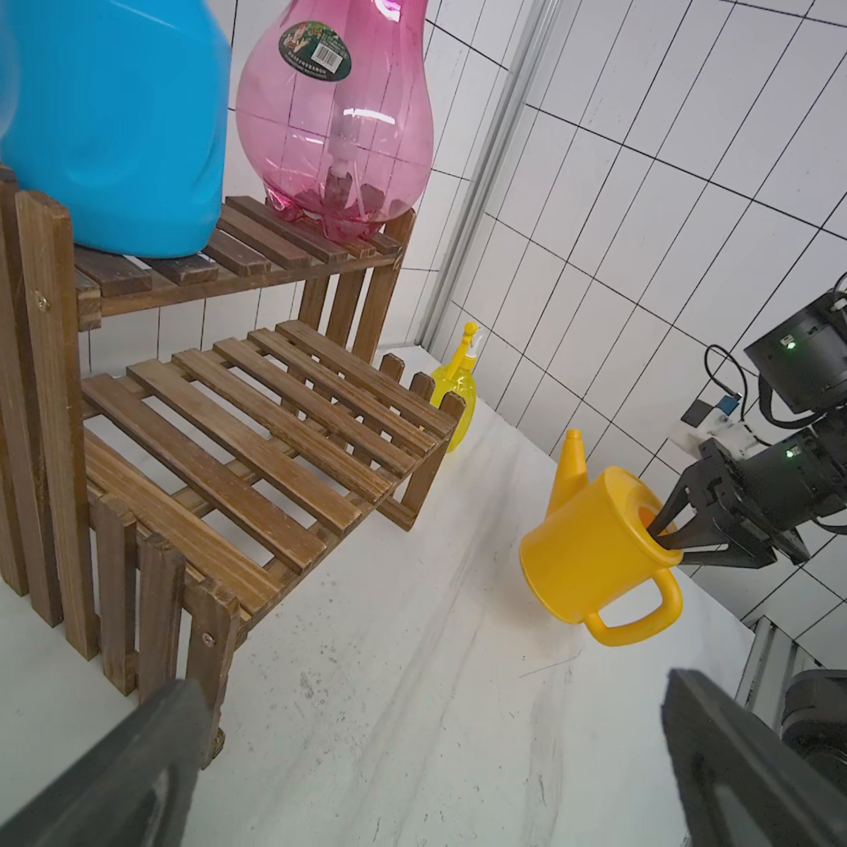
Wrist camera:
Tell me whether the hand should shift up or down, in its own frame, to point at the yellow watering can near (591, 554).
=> Go down.
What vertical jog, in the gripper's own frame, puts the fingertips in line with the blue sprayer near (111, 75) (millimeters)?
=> The gripper should go 119 mm up.
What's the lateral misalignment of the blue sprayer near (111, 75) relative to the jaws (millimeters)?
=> That's 121 mm to the left.
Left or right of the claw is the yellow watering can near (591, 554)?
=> Right for the yellow watering can near (591, 554).
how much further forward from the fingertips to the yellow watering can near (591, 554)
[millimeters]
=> That'd be 251 mm.
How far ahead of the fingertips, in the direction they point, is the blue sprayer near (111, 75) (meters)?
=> 0.166 m more.
